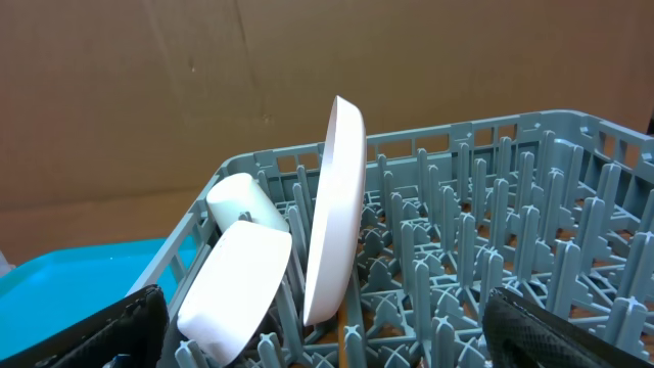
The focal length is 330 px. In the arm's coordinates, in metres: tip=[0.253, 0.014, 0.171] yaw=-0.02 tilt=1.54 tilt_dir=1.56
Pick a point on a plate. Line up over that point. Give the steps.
Plate: at (339, 198)
Where the gripper would land: below the image
Gap right in the image ≈ 0.005 m
Gap up in the image ≈ 0.104 m
Image right, in the arm's axes = (cos(yaw), sin(yaw)) = (cos(-0.02), sin(-0.02)) = (1.000, -0.020)
Image up, in the arm's axes = (-sin(yaw), cos(yaw)) = (0.020, 1.000)
Move = gap right × image right + gap up × image up = 0.005 × (1.000, -0.020) + 0.104 × (0.020, 1.000) = (0.007, 0.104) m
Target = tip + move = (0.253, 0.014) + (0.007, 0.104) = (0.260, 0.118) m
Length of the move = √(0.007² + 0.104²) = 0.104 m
Lined up to begin with (within 0.02 m)? 0.104 ≥ 0.02, so no
